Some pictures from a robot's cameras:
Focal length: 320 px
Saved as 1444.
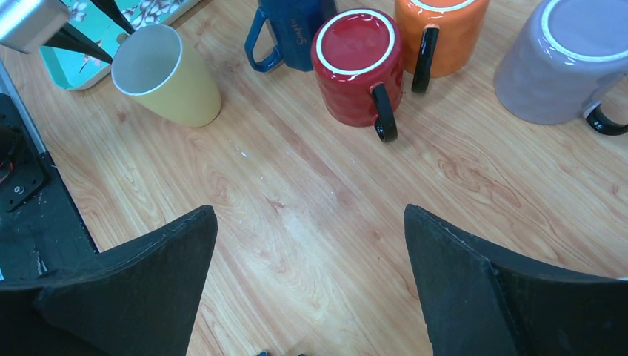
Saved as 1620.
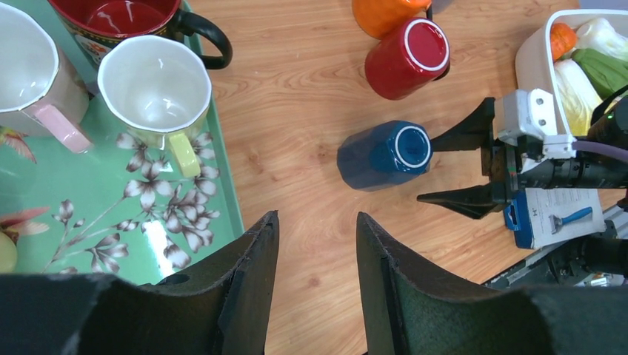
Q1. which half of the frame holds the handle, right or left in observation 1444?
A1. right

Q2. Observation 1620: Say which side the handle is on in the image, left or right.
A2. left

